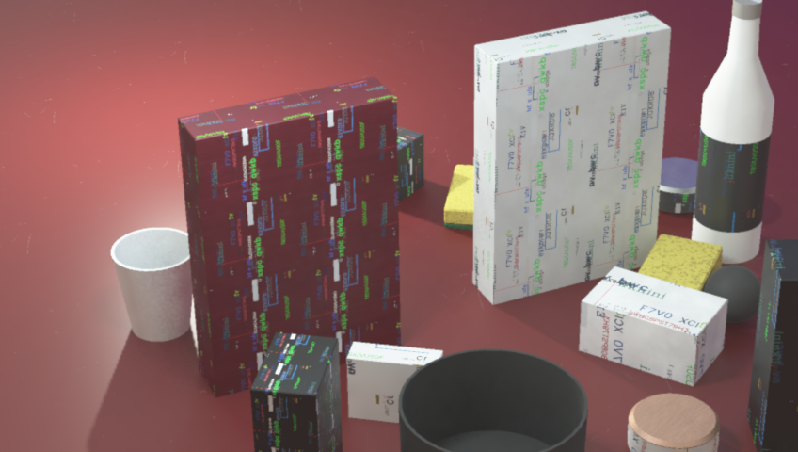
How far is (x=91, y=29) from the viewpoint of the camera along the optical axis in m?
2.531

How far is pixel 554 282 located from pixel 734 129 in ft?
0.831

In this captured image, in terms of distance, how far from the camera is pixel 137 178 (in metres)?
2.133

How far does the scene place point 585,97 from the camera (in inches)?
70.63

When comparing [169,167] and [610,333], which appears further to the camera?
[169,167]

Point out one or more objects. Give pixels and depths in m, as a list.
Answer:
- box (653,325): 1.728 m

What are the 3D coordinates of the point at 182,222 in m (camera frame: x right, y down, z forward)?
(-0.254, -0.004, 2.037)

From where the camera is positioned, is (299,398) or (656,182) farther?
(656,182)

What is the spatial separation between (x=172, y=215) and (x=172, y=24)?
57.1 cm

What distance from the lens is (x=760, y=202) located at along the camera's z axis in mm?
1917

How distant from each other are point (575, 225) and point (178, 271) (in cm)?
42.8

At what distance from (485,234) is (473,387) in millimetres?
250

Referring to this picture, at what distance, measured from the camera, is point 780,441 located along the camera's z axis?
1.616 meters

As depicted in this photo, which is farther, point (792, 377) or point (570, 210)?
point (570, 210)

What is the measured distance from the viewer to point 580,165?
1832mm

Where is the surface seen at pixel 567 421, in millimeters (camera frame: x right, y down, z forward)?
(157, 181, 1613)

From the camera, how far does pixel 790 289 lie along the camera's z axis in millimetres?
1533

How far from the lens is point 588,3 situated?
8.495 ft
